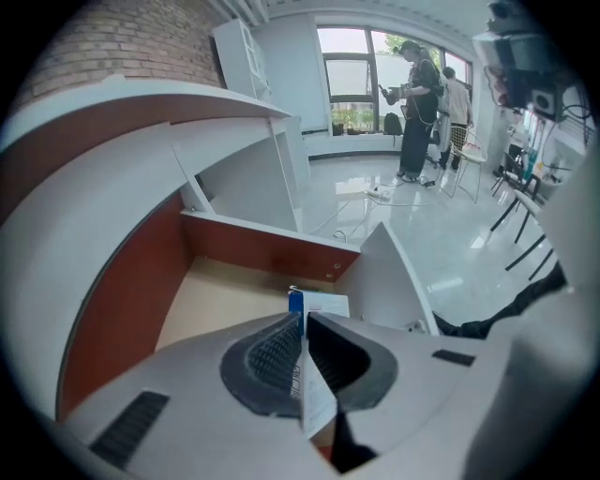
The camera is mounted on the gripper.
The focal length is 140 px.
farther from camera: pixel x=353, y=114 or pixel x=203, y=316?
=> Pixel x=353, y=114.
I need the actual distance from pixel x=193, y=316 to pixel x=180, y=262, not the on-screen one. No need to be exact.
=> 3 inches.
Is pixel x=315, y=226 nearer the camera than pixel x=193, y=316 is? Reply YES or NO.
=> NO.
